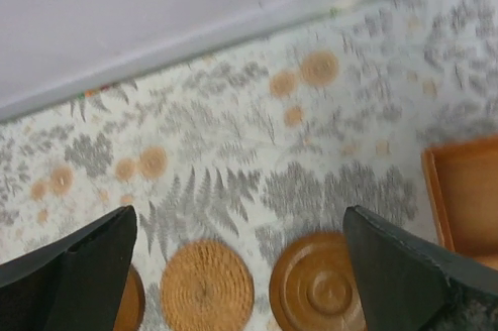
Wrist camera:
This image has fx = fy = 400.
Q: I need to know whether the woven coaster at [207, 293] is less than 20 cm from the hand's fingertips. Answer yes or no.
A: no
Q: Determine if the orange tray at [496, 197] is positioned left of the end effector. Answer yes or no.
A: no
Q: Looking down the gripper's axis, how far ahead of the tips is the orange tray at [496, 197]? Tell me briefly.
A: 10.3 cm from the fingertips.
